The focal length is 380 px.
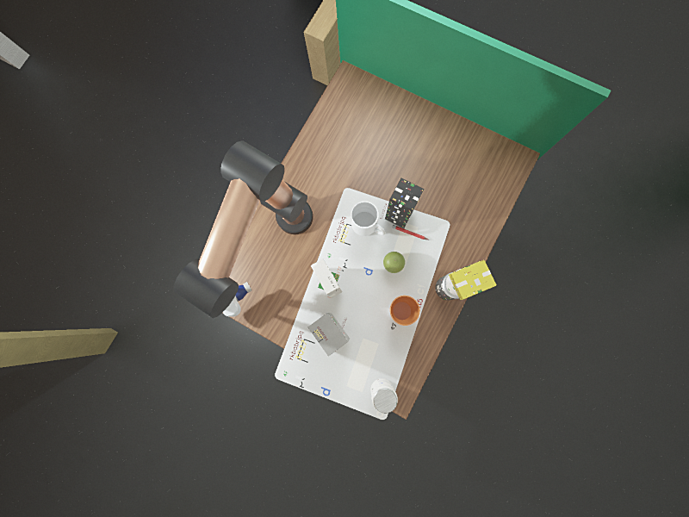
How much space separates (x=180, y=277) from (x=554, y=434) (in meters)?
1.802

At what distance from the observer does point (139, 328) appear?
6.234 feet

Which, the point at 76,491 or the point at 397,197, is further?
the point at 76,491

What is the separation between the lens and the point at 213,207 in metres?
1.985

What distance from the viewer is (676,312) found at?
1806 mm

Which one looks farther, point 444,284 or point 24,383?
point 24,383

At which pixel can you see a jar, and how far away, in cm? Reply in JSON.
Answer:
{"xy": [383, 395], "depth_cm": 96.5}

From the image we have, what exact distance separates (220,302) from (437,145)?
85.0 centimetres

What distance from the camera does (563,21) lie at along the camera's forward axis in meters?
2.068

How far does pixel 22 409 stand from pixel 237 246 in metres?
1.903

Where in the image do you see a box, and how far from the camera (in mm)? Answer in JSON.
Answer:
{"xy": [329, 333], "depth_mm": 990}

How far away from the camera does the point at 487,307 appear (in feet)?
6.056

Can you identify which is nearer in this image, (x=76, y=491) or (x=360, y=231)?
(x=360, y=231)

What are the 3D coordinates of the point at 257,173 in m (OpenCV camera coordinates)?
(-0.169, -0.164, 0.734)

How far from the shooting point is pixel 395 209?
105.2 centimetres

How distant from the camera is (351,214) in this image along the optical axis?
43.17 inches

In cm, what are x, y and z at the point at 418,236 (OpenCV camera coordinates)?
(23.1, -6.8, 117.2)

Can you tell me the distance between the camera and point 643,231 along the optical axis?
1872 mm

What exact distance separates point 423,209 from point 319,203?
33.2 centimetres
